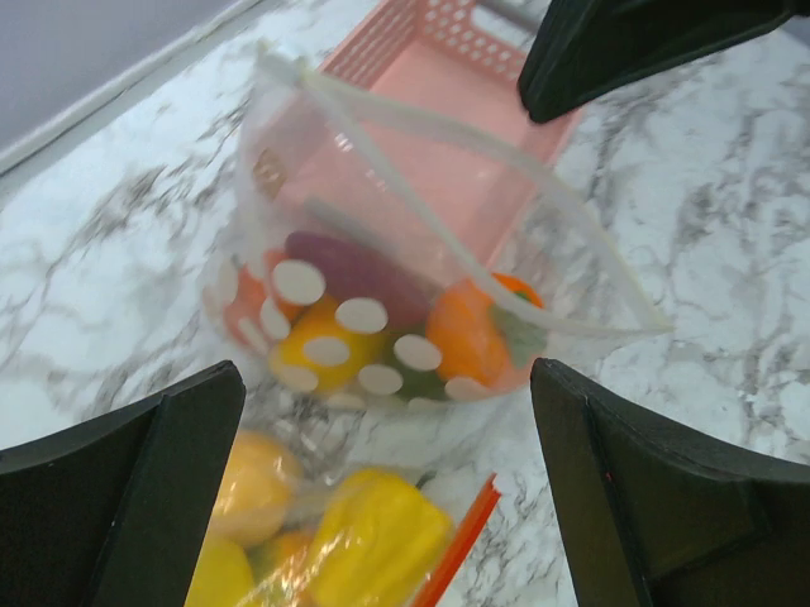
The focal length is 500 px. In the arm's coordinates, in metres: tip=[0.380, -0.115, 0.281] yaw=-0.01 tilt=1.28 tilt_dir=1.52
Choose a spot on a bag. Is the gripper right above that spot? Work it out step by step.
Bag: pixel (301, 534)
Going straight down, the gripper lands at: (362, 465)
Gap right in the picture ≈ -0.039 m
Gap up in the picture ≈ -0.048 m
Picture right, in the arm's axes = (cos(yaw), sin(yaw)) = (cos(-0.01), sin(-0.01)) = (1.000, -0.010)
Picture up, in the arm's axes = (-sin(yaw), cos(yaw)) = (0.010, 1.000)
Move = gap right × picture right + gap up × picture up = -0.039 × (1.000, -0.010) + (-0.048) × (0.010, 1.000) = (-0.039, -0.048) m
Goal = tip + move = (0.380, -0.115) + (-0.039, -0.048) = (0.341, -0.163) m
Distance to move = √((-0.039)² + (-0.048)²) = 0.062 m
Lined up (within 0.02 m)? 0.062 ≥ 0.02, so no
